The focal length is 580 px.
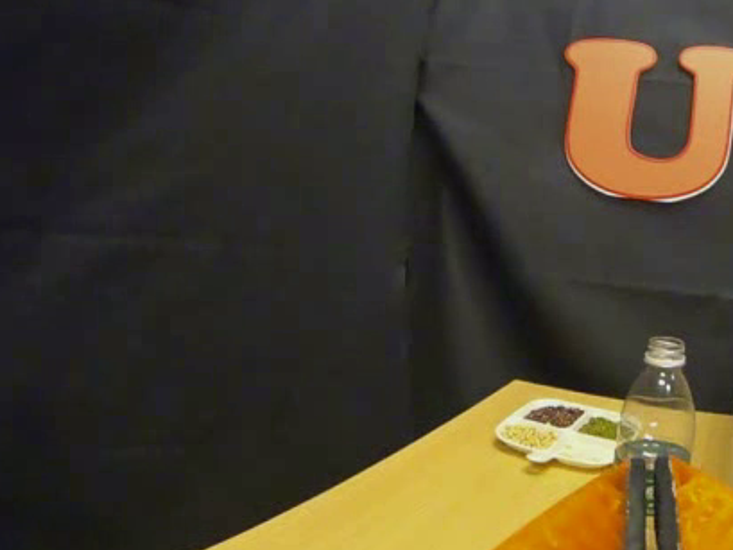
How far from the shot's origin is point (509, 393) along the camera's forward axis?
2.577 ft

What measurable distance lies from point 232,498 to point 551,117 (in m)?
0.860

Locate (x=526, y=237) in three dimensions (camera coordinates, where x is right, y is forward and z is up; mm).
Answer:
(249, 866, 67)

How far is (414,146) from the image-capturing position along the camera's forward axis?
938 mm

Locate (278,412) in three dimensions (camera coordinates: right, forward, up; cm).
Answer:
(-15.5, 87.4, -23.5)

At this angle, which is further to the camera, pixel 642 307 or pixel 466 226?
pixel 466 226

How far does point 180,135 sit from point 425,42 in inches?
18.03

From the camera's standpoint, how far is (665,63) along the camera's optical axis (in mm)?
741

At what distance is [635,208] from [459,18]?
47.1cm

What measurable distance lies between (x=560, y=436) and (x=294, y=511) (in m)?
0.317

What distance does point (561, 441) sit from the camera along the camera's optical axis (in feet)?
1.934

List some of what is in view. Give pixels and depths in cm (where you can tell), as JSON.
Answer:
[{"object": "divided snack tray", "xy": [554, 430], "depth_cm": 62.1}, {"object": "clear bottle", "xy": [655, 395]}]

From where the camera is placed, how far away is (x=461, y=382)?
97.6cm

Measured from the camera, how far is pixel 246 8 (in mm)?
719

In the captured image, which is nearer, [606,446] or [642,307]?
[606,446]

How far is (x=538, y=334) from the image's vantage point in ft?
2.931

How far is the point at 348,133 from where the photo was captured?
86.0 centimetres

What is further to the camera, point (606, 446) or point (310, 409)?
point (310, 409)
